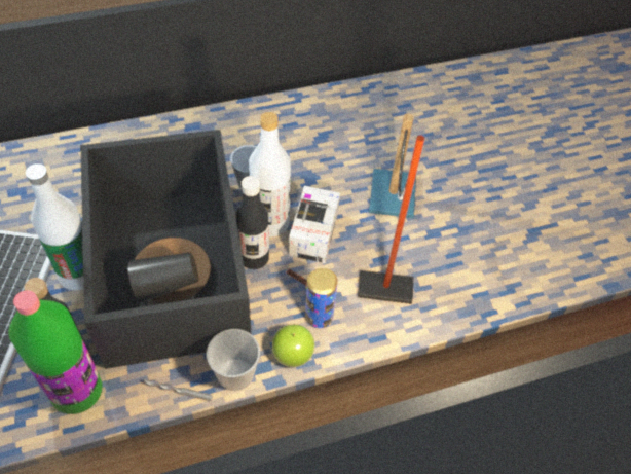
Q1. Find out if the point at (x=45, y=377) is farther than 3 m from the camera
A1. No.

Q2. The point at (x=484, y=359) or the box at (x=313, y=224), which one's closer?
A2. The box at (x=313, y=224).

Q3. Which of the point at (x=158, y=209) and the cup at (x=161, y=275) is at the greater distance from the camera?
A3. The point at (x=158, y=209).

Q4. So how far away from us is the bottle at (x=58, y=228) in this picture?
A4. 1.23 m.

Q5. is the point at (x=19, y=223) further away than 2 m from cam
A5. No.

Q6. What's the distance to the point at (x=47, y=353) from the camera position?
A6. 1.06 m.

